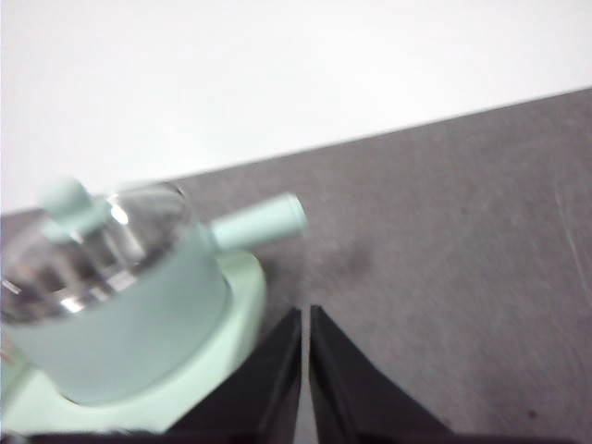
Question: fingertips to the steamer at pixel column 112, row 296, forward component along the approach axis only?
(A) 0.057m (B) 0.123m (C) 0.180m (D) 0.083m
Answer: B

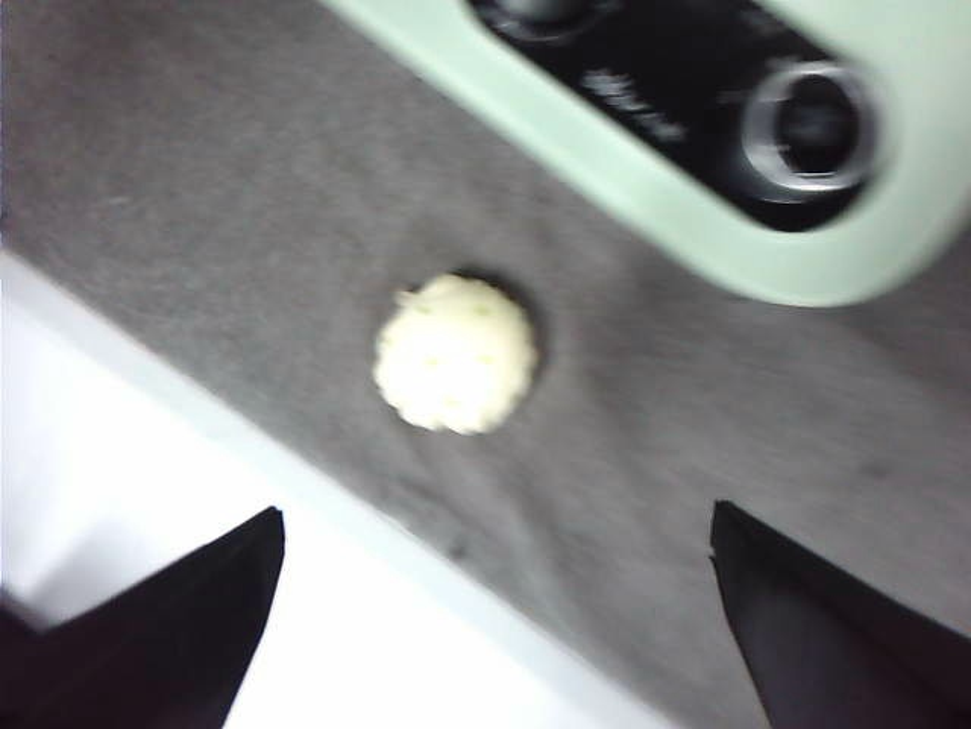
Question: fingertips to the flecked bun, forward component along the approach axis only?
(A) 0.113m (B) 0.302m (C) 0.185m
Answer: A

